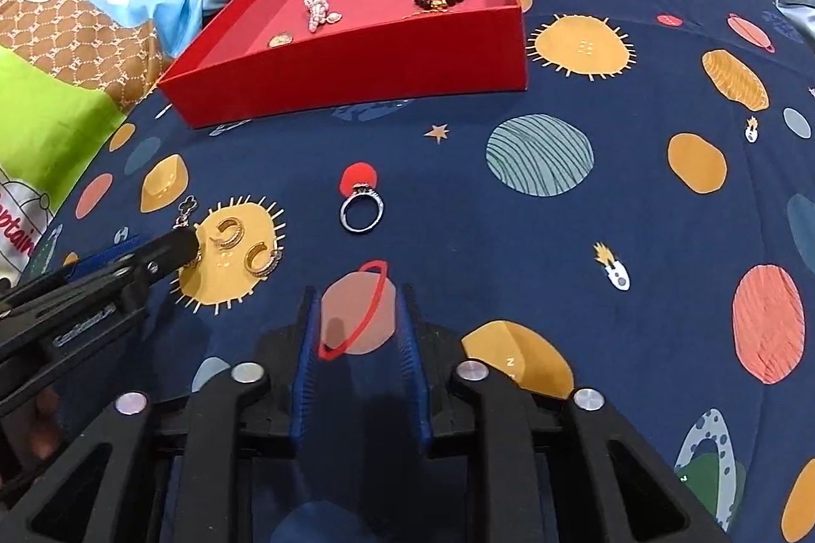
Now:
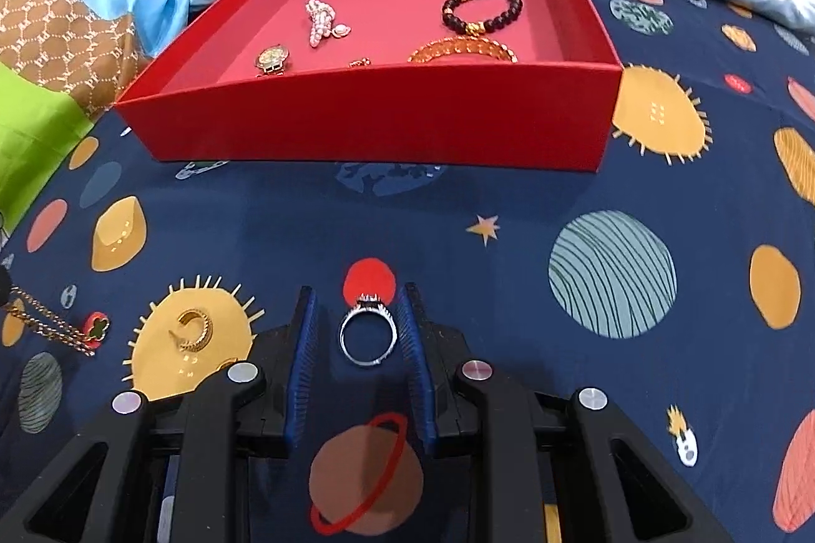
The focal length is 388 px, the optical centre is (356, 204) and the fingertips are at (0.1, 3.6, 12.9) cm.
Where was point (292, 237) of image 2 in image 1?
[302, 159]
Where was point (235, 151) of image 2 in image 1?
[256, 111]
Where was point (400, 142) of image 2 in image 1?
[379, 88]
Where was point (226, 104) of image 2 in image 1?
[249, 70]
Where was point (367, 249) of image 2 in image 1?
[357, 157]
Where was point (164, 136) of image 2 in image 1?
[198, 107]
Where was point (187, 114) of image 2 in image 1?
[217, 86]
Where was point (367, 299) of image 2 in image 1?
[360, 186]
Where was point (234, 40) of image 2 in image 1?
[248, 31]
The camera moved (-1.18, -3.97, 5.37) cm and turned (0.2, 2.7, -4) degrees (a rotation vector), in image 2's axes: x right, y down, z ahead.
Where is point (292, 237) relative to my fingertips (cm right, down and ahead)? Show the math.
Match in image 1: (302, 159)
Lens distortion: small
Without the rotation = (302, 159) rotated by (-0.2, -2.7, 4) degrees = (287, 156)
Parallax in y = 156 - 237 = -81 px
Pixels from centre = 156 - 204 = -48 px
Depth = (focal length × move down - pixels from centre × move ahead) / parallax = (388 × (-3.97) - (-48) × 5.37) / (-81) = (-1540.36 - (-257.76)) / (-81) = -1282.6 / (-81) = 15.8 cm
Right of the camera = (x - centre x) × depth / focal length = (292 - 356) × 15.8 / 388 = -2.6 cm
Down from the camera = (y - centre y) × depth / focal length = (237 - 204) × 15.8 / 388 = 1.3 cm
Offset = (right, down, depth) - fingertips = (-2.6, 1.3, 15.8) - (0.1, 3.6, 12.9) = (-2.7, -2.3, 2.9) cm
Is that point where the fingertips would close? no
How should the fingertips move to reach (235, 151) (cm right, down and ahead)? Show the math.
Match in image 1: (256, 111)
Lens distortion: too large to triangulate
Depth ≈ 18.6 cm
Right of the camera ≈ -6.1 cm
Down from the camera ≈ -2.6 cm
Offset = (right, down, depth) - fingertips = (-6.1, -2.6, 18.6) - (0.1, 3.6, 12.9) = (-6.2, -6.2, 5.7) cm
Is that point where the fingertips would close? no
